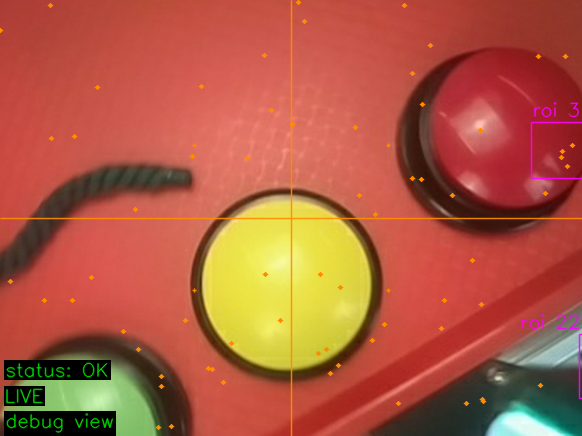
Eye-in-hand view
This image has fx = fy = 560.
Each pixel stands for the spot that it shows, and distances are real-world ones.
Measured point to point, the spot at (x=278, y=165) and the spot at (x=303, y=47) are 2.4 inches apart.
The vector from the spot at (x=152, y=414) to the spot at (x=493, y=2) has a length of 10.0 inches.
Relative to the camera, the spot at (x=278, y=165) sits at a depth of 10.7 inches.
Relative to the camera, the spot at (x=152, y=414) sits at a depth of 8.8 inches.
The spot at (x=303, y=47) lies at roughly 11.0 inches from the camera.
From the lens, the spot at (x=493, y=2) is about 11.1 inches away.
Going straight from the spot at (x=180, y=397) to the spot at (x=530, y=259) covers 7.0 inches.
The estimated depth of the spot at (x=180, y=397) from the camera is 9.7 inches.
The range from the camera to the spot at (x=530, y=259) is 10.3 inches.
